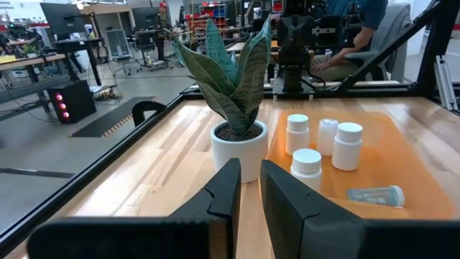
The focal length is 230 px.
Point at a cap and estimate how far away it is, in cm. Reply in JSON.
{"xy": [305, 157], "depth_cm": 29.6}
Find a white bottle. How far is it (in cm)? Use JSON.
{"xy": [347, 140], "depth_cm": 35.2}
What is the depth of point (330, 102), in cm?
64.8
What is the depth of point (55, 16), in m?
3.04
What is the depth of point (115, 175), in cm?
40.7
